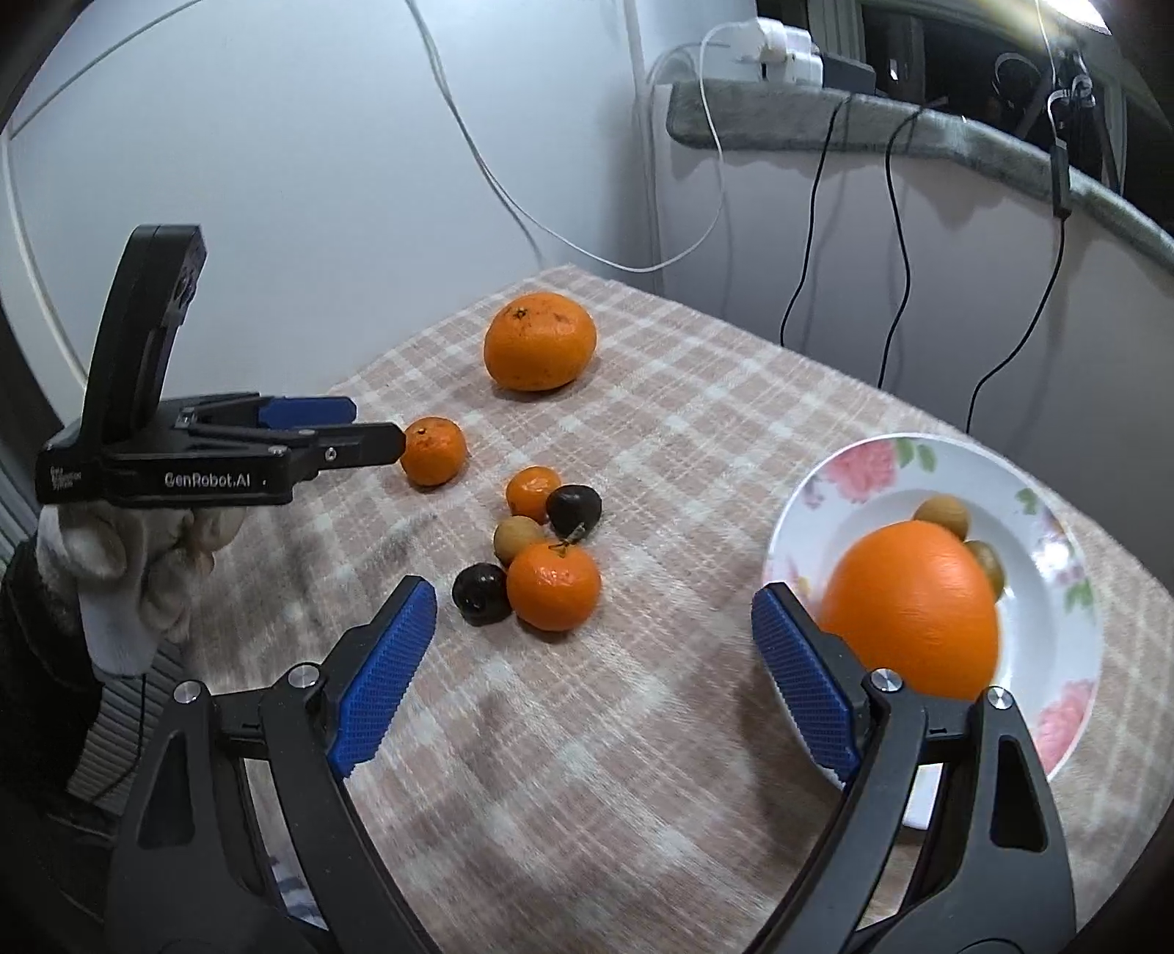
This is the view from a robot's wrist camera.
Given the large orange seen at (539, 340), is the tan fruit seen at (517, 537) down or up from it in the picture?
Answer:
down
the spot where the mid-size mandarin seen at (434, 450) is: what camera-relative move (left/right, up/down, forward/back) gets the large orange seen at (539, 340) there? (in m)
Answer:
0.054 left, 0.066 down and 0.030 back
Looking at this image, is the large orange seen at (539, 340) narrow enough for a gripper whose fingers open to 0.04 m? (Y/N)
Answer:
N
